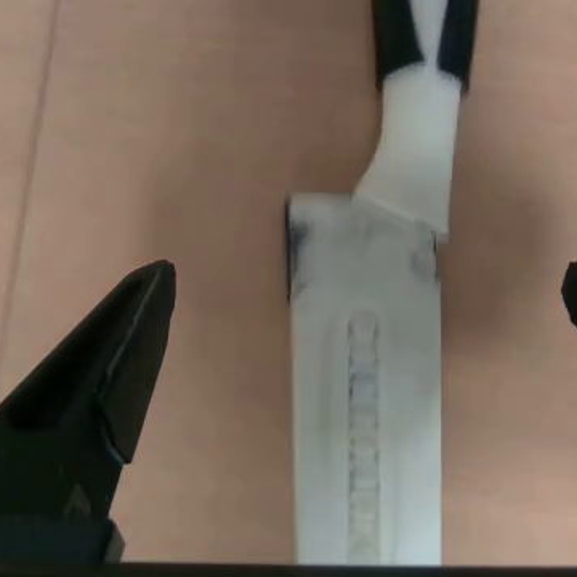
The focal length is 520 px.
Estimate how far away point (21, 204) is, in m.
0.172
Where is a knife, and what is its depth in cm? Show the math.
Pixel: (366, 433)
Edge pixels: (287, 275), (439, 285)
Apparent span = sqrt((439 - 287)^2 + (285 - 275)^2) = 152 px
Physical span ≈ 4.6 cm
Depth = focal length * physical span / apparent span = 520 * 4.6 / 152 = 15.7 cm
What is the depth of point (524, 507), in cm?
16.1
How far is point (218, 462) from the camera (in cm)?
16.2
